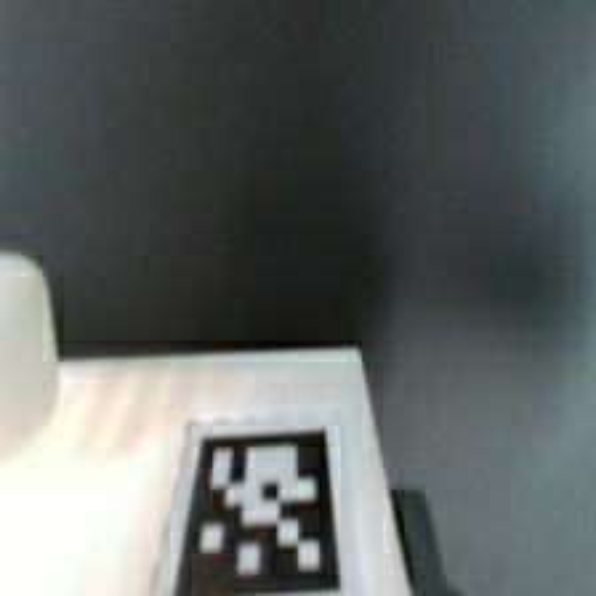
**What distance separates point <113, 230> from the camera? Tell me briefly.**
Looks like 3.5 in.

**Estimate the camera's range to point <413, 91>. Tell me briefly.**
Maybe 3.2 in.

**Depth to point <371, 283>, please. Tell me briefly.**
Estimated at 3.5 in.

